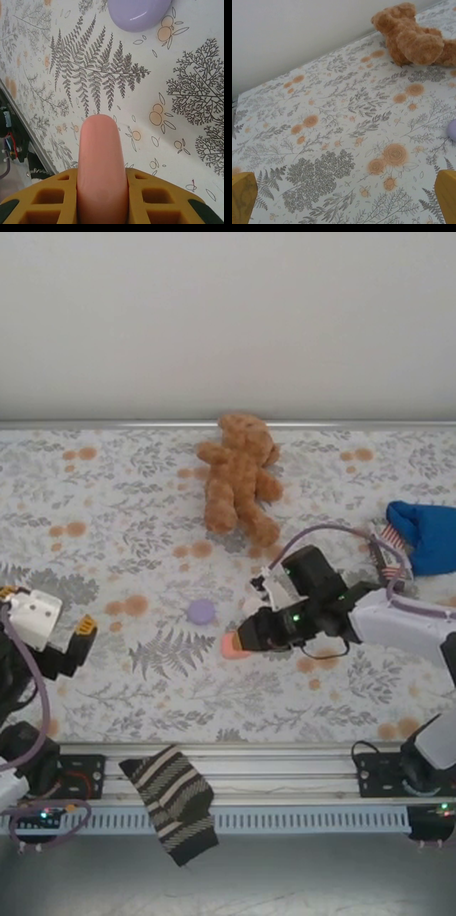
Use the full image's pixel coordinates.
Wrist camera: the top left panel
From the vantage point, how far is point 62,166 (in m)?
0.253

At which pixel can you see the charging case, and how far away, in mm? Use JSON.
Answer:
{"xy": [100, 153], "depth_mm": 79}

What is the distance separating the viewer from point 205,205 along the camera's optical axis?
2.46 inches

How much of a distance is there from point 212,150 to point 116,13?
0.369 feet

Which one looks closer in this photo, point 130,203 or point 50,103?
point 130,203

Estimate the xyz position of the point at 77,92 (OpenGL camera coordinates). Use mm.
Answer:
(-40, 23, -209)

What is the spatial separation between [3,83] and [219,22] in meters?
0.456

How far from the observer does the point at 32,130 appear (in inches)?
12.52

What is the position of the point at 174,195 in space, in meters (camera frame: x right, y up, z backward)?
(0.024, -0.032, -0.071)

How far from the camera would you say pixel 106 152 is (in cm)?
8.0

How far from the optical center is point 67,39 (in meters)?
0.210

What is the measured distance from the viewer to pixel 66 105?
0.746 feet

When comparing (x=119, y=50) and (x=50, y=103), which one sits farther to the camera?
(x=50, y=103)

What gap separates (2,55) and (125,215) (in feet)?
1.482

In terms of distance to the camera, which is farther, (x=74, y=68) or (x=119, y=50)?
(x=74, y=68)

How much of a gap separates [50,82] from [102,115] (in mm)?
175

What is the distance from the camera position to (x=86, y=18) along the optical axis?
0.184 metres

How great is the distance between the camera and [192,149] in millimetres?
123
